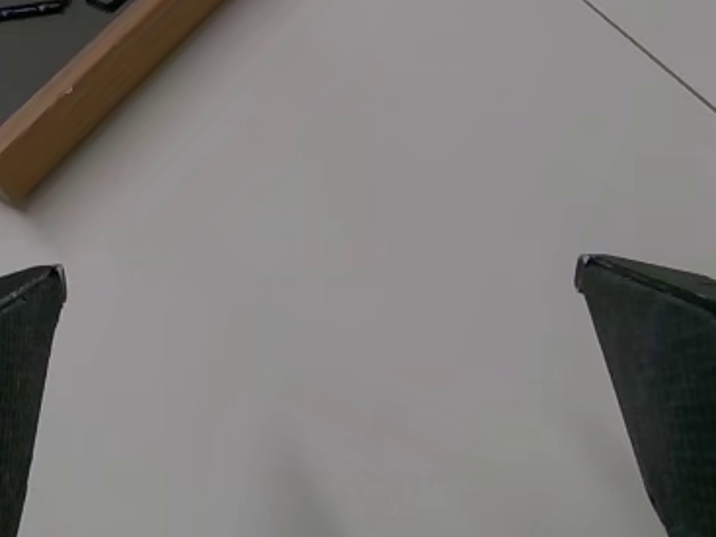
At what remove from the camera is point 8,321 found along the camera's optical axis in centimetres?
7.8

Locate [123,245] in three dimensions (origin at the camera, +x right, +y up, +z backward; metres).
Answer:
(-0.066, 0.006, -0.212)

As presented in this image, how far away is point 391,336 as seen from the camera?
0.191 metres

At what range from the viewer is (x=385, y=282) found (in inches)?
7.86

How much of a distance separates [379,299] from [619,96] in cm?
9.8

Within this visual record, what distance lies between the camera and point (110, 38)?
8.86 inches

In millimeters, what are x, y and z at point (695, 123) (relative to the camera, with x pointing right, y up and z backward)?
(93, 41, -226)

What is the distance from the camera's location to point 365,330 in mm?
192

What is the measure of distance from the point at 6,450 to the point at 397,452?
111mm

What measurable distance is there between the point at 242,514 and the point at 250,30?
0.521 ft

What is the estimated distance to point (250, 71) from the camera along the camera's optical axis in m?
0.244

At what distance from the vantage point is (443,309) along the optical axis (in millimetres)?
194

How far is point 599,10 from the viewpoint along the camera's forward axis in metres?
0.253

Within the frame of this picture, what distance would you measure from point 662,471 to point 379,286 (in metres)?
0.114

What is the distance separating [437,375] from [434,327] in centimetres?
1.3

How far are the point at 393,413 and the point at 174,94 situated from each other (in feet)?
0.412

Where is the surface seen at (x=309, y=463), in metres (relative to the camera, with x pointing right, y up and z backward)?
(-0.011, -0.043, -0.176)

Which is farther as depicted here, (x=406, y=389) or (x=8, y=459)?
(x=406, y=389)

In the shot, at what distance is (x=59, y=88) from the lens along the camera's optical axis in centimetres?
21.5
